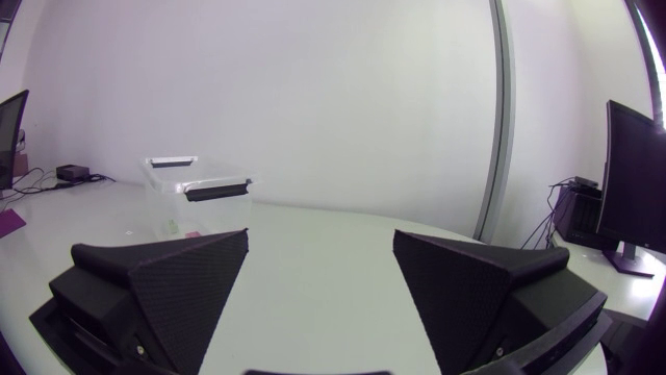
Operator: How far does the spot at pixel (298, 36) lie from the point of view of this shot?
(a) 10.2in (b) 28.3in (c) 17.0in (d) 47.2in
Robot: (b) 28.3in
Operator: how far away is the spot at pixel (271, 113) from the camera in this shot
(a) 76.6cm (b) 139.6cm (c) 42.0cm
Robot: (a) 76.6cm
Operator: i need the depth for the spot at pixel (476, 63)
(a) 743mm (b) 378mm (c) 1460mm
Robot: (a) 743mm
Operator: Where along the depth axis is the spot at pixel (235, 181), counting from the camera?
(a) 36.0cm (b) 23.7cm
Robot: (a) 36.0cm
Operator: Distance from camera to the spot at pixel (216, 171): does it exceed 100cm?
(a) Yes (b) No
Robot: (b) No
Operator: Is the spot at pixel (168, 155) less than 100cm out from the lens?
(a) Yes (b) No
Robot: (a) Yes
